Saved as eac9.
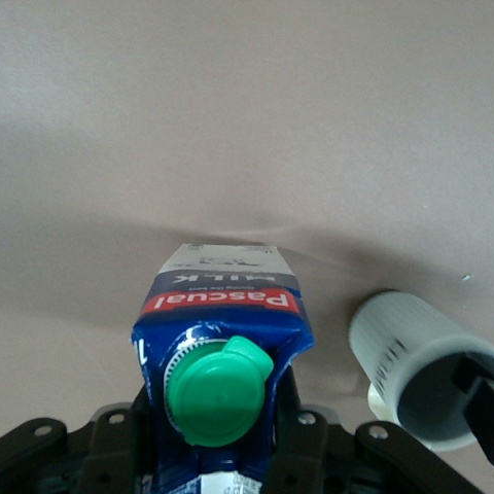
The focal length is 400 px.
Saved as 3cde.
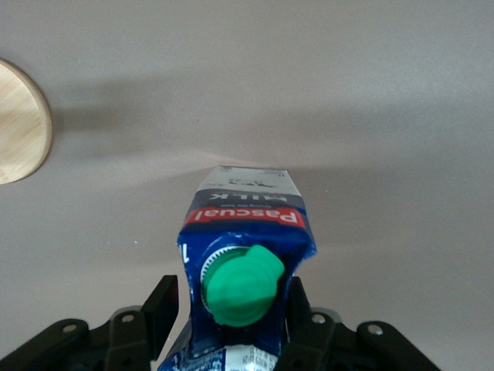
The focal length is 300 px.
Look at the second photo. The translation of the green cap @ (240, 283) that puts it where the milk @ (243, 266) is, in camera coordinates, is 0.1 centimeters to the right, 0.7 centimeters up and 0.1 centimeters back.
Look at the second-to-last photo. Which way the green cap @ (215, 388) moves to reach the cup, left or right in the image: right.
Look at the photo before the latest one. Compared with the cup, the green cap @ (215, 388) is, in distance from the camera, closer.
